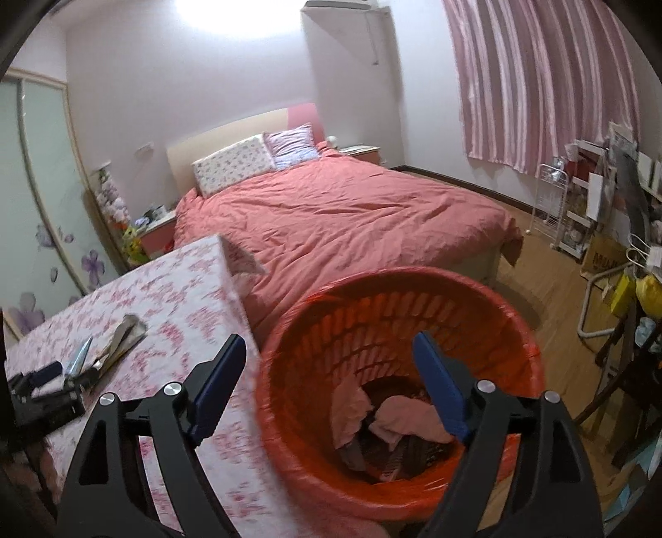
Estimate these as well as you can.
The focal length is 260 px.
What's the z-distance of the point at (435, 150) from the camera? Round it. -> 251 centimetres
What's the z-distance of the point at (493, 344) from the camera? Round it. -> 24 centimetres
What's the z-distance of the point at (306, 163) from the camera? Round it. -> 202 centimetres
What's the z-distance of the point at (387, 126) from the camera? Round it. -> 268 centimetres
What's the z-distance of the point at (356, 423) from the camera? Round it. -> 34 centimetres
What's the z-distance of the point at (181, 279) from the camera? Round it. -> 38 centimetres
